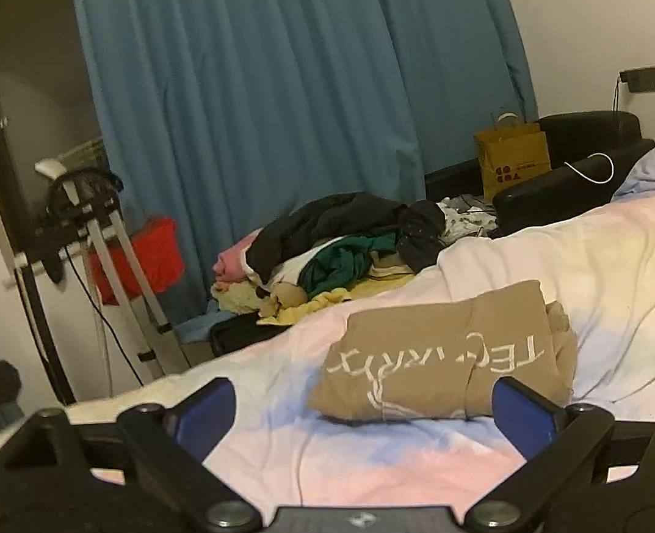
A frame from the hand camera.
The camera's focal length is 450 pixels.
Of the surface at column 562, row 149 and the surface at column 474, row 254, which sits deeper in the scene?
the surface at column 562, row 149
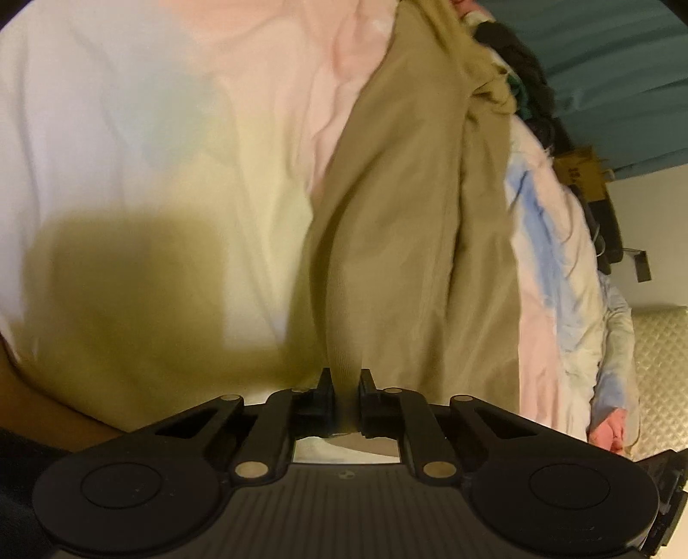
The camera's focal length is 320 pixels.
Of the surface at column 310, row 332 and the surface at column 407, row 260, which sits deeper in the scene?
the surface at column 407, row 260
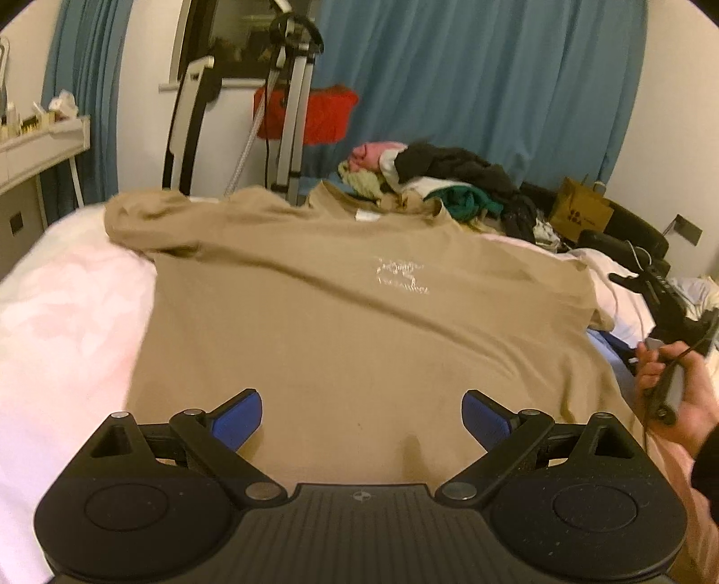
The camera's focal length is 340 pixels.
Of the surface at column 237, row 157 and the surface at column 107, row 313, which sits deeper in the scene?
the surface at column 237, row 157
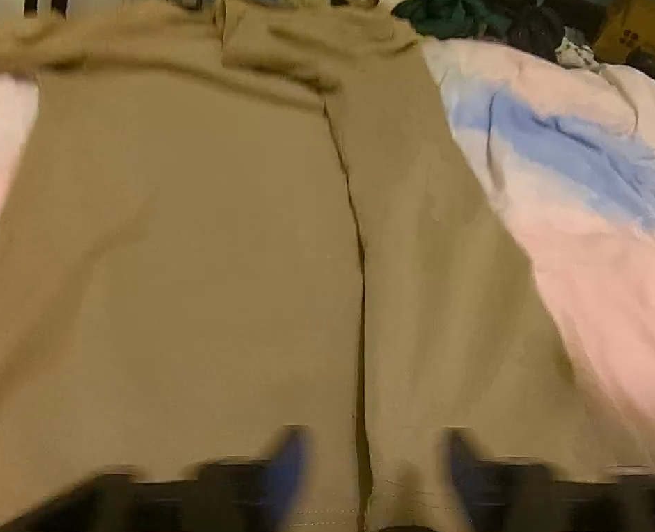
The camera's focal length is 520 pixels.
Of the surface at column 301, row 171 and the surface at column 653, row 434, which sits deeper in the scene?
the surface at column 301, row 171
